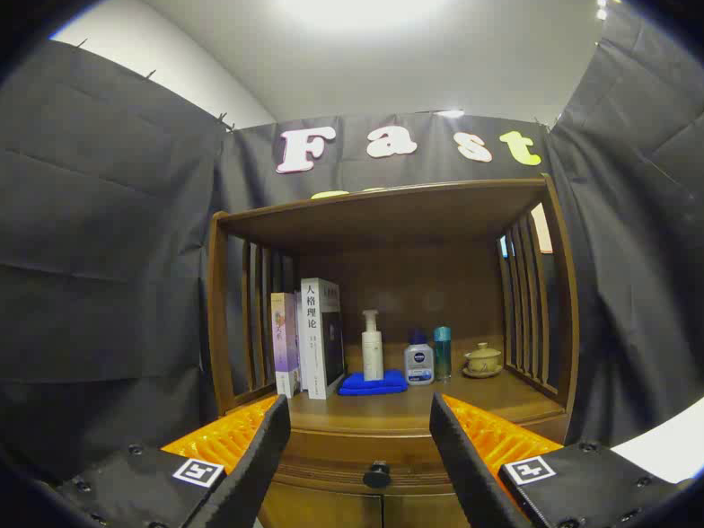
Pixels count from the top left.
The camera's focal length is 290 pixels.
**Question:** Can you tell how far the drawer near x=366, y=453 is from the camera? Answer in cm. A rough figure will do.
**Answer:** 33

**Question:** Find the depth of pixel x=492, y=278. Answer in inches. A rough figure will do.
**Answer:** 26

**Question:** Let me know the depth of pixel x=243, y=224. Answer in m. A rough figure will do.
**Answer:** 0.50

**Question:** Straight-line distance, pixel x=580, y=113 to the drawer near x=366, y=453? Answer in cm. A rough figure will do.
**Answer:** 183

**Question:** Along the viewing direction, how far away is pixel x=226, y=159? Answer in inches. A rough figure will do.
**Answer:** 50

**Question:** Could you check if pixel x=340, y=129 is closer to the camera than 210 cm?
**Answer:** Yep.

